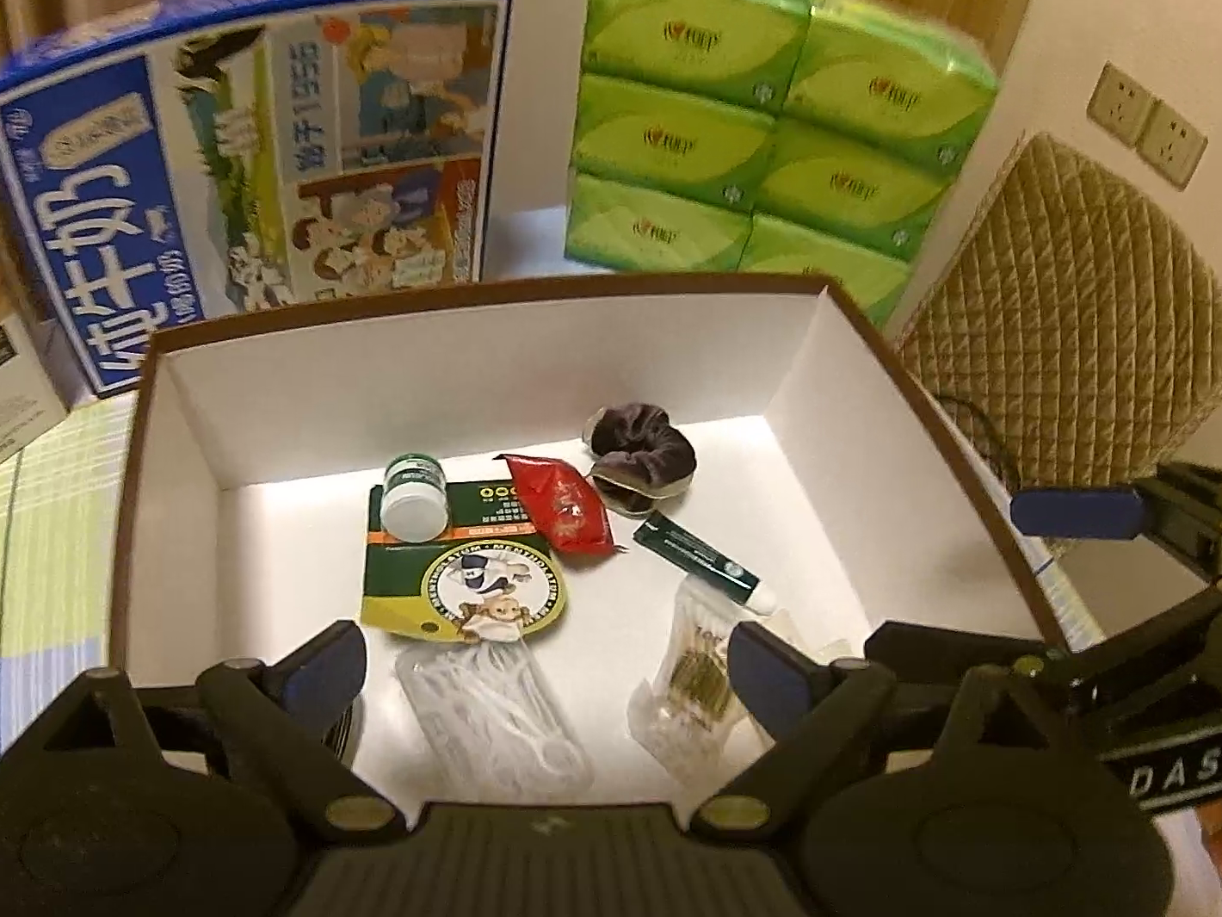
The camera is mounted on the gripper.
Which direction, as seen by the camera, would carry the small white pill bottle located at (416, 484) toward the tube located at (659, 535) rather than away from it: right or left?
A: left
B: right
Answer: B
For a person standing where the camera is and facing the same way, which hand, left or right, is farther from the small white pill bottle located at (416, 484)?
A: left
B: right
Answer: B
